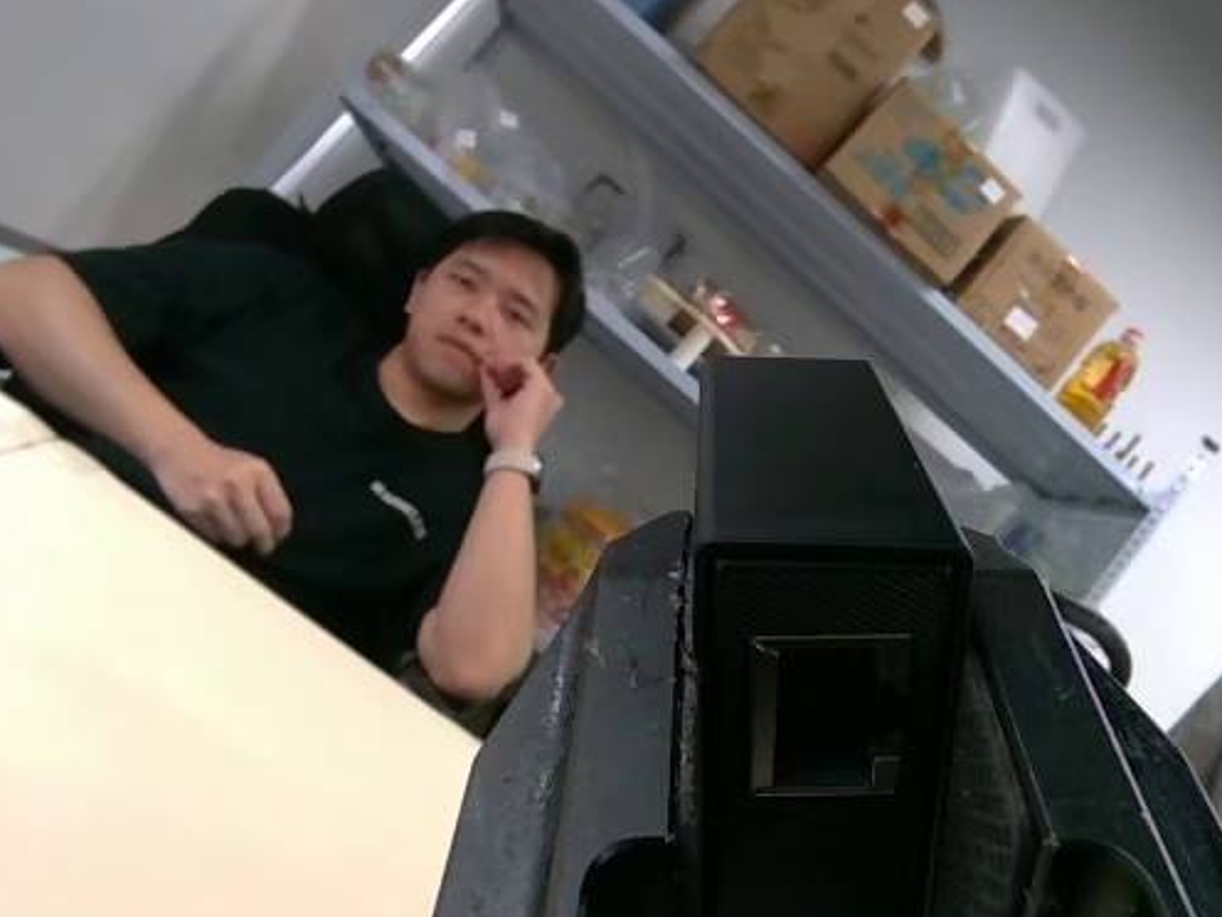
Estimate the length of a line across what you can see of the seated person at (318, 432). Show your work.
Actual size ≈ 45.9 cm
Edge pixels: (41, 394), (541, 464)
Apparent size = √((541 − 41)² + (464 − 394)²) = 505 px
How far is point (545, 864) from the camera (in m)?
0.060
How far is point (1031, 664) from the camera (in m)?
0.071
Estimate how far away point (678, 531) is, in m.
0.088
